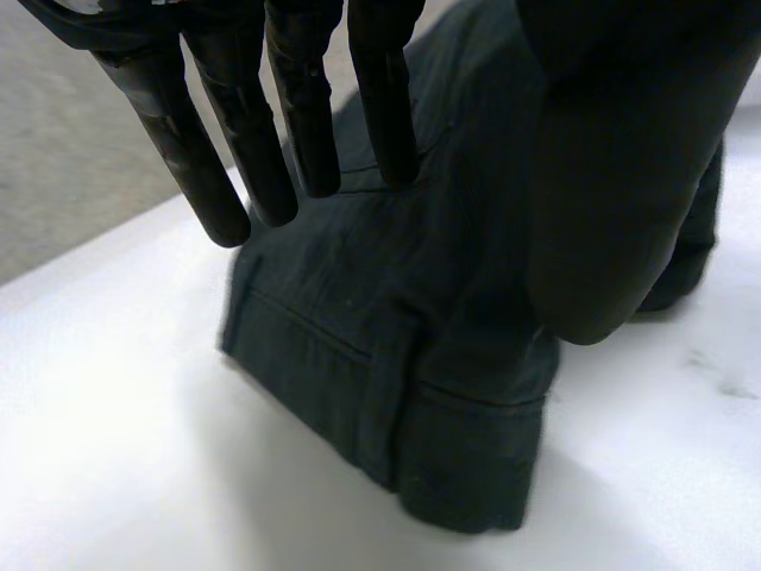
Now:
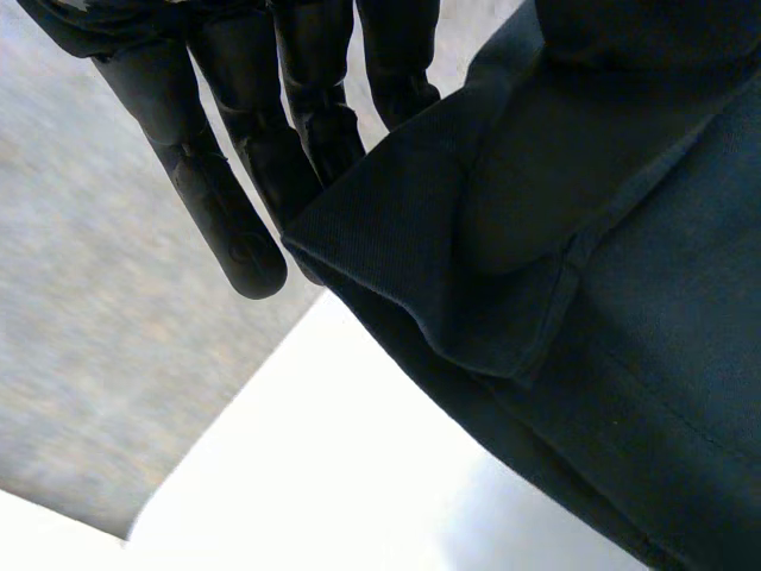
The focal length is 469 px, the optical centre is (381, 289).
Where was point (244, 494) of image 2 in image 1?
out of view
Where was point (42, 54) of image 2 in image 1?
out of view
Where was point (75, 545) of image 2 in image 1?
out of view
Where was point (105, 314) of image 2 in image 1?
out of view
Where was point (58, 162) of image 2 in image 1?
out of view
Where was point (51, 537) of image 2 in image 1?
out of view
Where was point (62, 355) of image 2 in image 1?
out of view
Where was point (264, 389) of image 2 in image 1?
out of view
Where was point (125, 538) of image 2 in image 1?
out of view
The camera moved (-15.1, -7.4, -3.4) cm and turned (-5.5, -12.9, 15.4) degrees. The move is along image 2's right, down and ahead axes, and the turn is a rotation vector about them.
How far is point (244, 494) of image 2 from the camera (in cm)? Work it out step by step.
Same point in image 1: out of view, so can't triangulate
Estimated depth ≈ 54.4 cm
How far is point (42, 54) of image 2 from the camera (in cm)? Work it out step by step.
Same point in image 1: out of view, so can't triangulate
Estimated depth ≈ 50.1 cm
